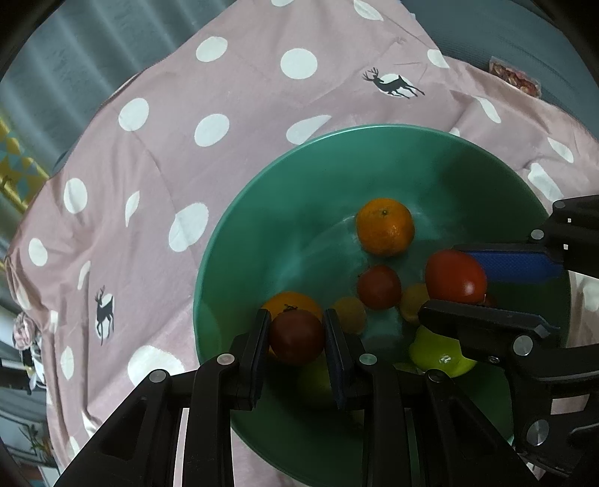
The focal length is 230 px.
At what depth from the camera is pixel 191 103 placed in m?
0.33

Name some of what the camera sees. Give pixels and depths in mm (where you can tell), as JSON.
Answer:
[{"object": "small packet", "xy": [515, 76]}, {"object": "green bowl", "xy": [261, 239], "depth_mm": 159}, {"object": "dark red fruit", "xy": [297, 337], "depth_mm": 102}, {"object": "red tomato", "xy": [454, 277], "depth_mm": 78}, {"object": "orange", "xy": [292, 301], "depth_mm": 139}, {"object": "pink cloth", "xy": [168, 157], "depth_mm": 337}]

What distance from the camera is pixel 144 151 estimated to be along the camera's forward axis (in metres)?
0.33

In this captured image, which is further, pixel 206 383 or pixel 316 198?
pixel 316 198

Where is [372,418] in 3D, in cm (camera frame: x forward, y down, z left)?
(5.3, 4.8, -2.2)

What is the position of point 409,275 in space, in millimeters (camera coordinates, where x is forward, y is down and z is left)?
(156, 15, -83)

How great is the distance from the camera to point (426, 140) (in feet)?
0.41

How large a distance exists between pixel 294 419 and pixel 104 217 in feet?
1.60

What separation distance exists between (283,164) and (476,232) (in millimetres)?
151

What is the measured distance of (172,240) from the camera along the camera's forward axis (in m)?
0.26

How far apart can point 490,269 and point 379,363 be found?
0.212ft

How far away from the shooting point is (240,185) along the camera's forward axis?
10.39 inches

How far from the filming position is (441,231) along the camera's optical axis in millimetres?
159

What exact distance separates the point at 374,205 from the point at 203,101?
378 mm

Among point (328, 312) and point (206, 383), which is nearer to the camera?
point (206, 383)

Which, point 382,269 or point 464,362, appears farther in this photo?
point 382,269

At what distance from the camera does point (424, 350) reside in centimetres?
10.8

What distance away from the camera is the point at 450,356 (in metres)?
0.10
